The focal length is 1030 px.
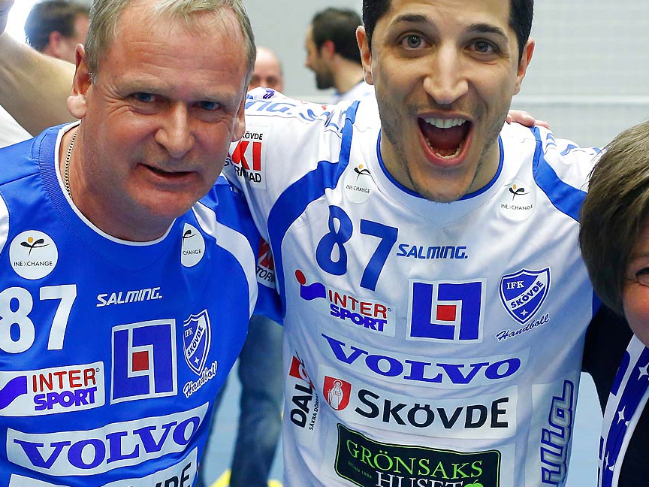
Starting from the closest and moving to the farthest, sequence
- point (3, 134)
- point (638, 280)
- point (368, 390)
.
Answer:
point (638, 280) → point (368, 390) → point (3, 134)

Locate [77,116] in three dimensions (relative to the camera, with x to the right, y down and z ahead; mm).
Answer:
(-414, -213, 1766)

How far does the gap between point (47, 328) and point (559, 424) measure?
923 millimetres

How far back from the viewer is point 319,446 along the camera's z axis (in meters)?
1.94

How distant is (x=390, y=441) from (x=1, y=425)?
0.66 metres

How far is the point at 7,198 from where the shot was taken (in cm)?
168

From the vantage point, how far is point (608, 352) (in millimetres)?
1832

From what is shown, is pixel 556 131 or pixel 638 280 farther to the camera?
pixel 556 131

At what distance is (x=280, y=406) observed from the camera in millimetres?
5568

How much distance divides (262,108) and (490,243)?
0.56m

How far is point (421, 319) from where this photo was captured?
5.98 feet

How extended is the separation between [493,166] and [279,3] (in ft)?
28.6

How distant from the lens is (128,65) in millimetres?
1611

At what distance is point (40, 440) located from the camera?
5.41 ft

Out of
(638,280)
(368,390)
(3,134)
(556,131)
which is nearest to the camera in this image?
(638,280)

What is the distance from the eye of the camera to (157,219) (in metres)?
1.67

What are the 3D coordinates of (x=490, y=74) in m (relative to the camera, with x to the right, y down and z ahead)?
(0.28, -0.29, 1.74)

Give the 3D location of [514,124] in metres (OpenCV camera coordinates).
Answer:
(0.39, -0.24, 2.08)

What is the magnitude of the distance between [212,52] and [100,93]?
192 millimetres

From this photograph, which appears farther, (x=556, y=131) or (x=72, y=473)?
(x=556, y=131)

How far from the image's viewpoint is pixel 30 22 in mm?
5275

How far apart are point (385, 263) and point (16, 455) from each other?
0.70 m
